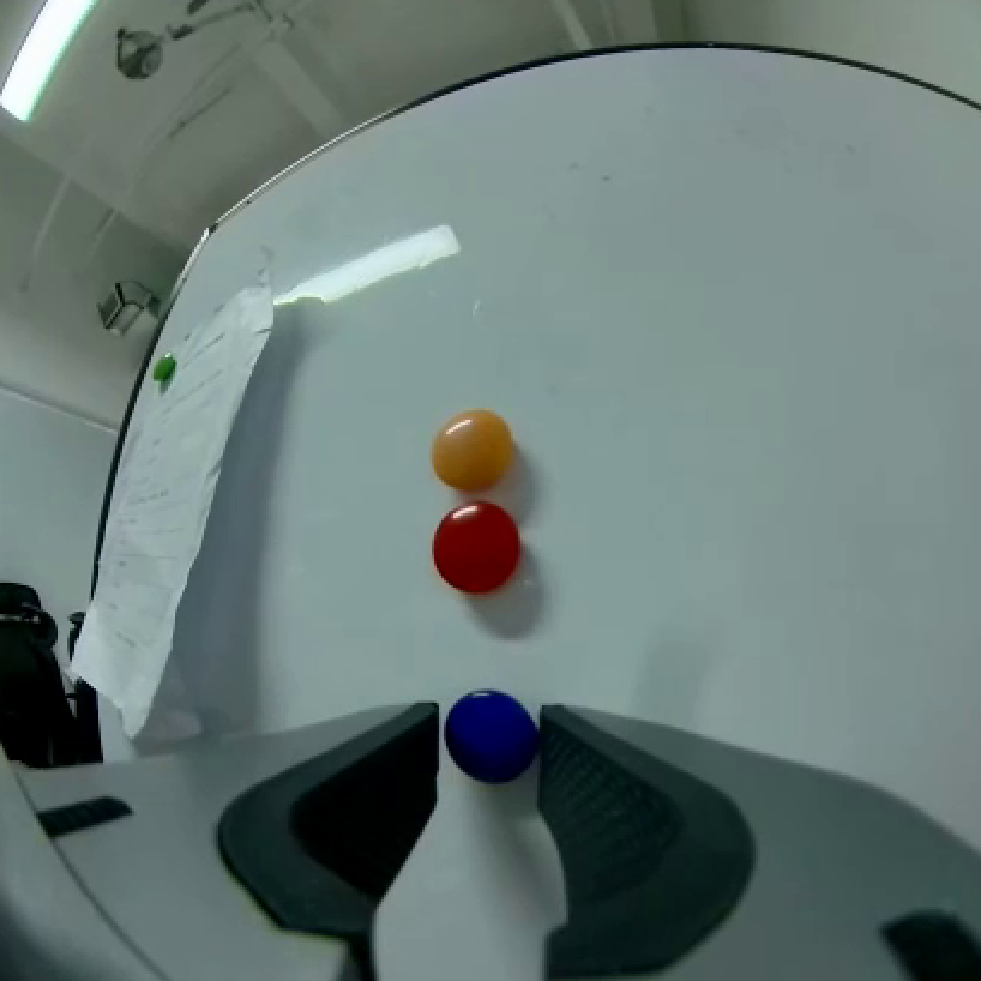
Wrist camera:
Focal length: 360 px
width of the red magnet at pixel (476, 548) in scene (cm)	3
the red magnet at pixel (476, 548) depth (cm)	11
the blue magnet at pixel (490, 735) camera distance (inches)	4
